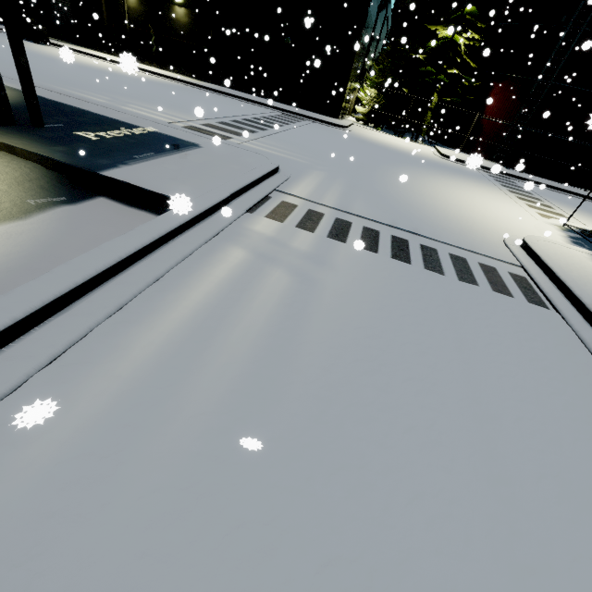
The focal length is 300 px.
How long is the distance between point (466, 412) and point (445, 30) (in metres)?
30.9

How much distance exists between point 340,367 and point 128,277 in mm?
2843

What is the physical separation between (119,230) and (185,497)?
4.46 m

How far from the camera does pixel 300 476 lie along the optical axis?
2.38 metres

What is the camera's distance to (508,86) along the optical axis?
79.4 feet

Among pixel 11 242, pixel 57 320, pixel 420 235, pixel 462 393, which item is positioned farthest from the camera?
pixel 420 235

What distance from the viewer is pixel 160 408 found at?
2.57 meters

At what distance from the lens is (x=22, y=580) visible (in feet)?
5.38

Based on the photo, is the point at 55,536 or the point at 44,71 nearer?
the point at 55,536

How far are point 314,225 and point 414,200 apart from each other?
5474mm

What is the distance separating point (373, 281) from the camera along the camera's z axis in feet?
16.8

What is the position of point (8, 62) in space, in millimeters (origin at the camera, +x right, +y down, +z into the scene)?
(-13895, -11300, 14320)

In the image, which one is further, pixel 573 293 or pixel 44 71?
pixel 44 71

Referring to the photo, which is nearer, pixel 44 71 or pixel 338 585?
pixel 338 585

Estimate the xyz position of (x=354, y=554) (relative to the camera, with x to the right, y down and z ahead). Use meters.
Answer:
(0.41, 1.79, 2.05)

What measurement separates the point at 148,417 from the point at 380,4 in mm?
38262

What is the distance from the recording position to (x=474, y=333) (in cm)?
454

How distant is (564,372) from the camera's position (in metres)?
4.28

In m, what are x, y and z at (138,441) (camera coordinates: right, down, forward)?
(-1.24, 1.15, 2.33)

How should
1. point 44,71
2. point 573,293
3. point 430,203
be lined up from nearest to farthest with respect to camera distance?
point 573,293, point 430,203, point 44,71

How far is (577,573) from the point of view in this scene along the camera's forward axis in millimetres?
2271

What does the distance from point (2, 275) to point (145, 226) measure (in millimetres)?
1761

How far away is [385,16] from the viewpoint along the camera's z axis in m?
34.0
